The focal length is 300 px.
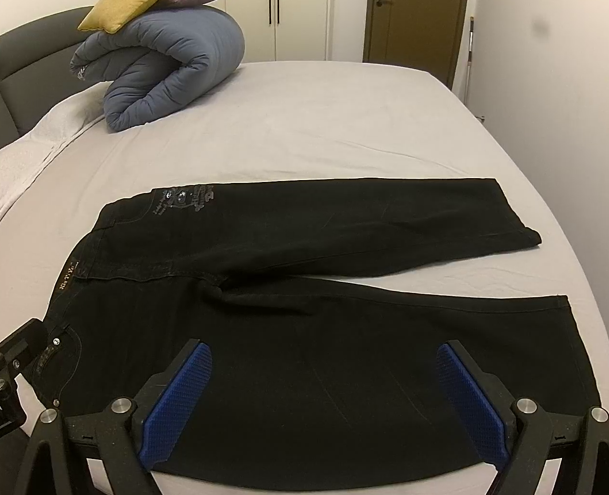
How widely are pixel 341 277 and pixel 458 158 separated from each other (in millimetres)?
476

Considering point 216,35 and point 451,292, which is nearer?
point 451,292

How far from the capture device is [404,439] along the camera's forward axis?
8.67 inches

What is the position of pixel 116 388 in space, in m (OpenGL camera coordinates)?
(-0.207, -0.147, -0.251)

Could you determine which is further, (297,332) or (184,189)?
(184,189)

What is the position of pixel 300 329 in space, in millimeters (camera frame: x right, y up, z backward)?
(-5, -86, -309)

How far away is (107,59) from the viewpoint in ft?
2.726

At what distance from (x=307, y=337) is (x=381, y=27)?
11.506 feet

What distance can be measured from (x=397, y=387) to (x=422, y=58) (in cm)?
370.8

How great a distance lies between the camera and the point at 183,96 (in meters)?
0.886

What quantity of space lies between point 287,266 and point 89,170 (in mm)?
726

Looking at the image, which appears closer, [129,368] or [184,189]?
[129,368]

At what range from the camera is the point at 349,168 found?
22.39 inches

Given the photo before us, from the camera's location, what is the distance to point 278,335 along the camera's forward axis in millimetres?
304

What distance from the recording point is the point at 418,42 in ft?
8.751

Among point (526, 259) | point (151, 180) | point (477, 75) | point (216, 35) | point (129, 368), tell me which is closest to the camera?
point (129, 368)

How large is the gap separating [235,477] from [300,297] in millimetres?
205

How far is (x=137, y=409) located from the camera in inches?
2.69

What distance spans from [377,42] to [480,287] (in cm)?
338.3

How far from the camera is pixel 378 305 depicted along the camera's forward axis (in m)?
0.327

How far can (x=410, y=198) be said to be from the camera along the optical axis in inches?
18.70

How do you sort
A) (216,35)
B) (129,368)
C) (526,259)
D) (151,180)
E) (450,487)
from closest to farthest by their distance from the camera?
1. (450,487)
2. (129,368)
3. (526,259)
4. (151,180)
5. (216,35)

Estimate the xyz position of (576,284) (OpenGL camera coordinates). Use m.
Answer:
(0.450, -0.052, -0.341)
